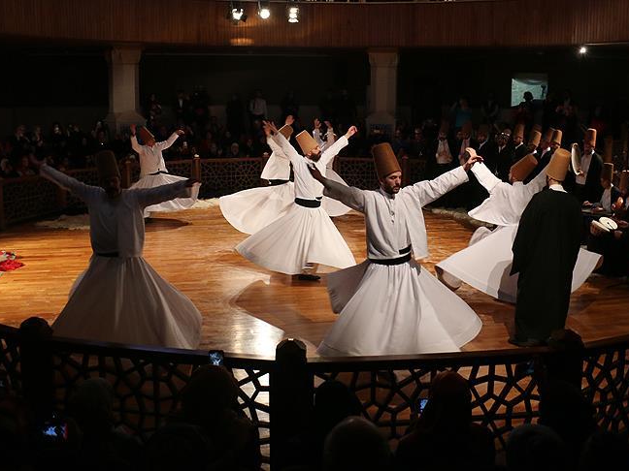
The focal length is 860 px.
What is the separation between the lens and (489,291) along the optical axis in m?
8.50

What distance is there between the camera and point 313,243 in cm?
946

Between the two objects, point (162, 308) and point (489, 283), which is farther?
point (489, 283)

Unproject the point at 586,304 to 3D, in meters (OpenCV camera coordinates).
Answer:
(2.82, 0.72, 8.88)

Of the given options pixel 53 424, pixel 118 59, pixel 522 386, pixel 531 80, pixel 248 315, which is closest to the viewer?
pixel 53 424

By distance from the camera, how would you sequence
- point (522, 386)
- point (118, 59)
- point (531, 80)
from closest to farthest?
point (522, 386) < point (118, 59) < point (531, 80)

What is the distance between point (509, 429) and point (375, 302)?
6.63 feet

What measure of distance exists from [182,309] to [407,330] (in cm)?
183

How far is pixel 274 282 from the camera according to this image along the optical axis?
974 centimetres

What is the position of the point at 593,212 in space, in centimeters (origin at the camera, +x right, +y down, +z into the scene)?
(330, -27, 1014)

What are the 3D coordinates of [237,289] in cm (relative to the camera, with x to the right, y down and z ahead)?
(-85, 59, 939)

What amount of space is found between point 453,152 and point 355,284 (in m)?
10.0

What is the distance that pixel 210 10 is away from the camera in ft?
58.4

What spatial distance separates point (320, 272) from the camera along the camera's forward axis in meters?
10.3

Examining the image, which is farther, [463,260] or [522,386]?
[463,260]

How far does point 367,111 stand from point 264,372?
52.0ft

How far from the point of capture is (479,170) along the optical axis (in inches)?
325

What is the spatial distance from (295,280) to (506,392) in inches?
222

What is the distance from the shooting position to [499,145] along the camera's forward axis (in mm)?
14680

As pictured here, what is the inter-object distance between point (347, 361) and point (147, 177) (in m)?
9.96

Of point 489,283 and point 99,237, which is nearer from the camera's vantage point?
point 99,237

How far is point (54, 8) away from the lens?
1582 centimetres

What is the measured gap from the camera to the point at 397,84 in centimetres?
2314
